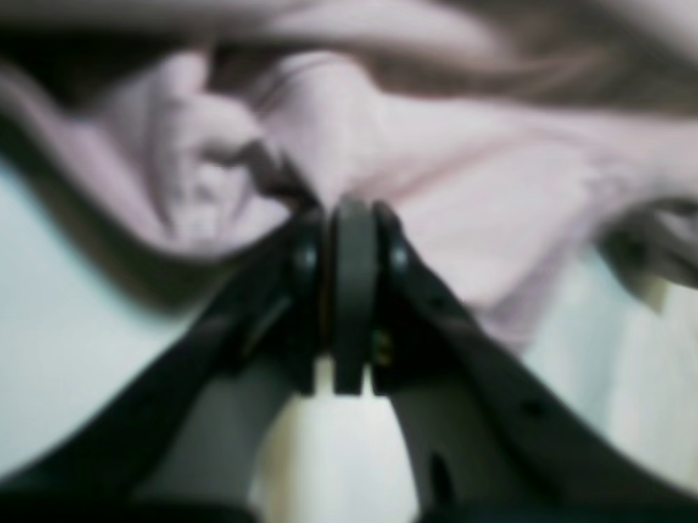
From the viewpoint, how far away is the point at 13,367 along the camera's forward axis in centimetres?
9.5

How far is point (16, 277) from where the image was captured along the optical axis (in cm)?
9.5

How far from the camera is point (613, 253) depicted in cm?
24.7

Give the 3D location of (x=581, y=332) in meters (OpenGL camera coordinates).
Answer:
(0.113, -0.035, -0.228)

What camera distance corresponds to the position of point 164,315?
11.2 cm

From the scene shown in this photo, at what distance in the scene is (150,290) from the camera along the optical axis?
110 mm

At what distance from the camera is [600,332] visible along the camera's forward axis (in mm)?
239

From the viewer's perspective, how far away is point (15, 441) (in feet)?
0.31

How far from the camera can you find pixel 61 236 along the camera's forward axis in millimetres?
100

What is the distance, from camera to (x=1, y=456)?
0.09 meters
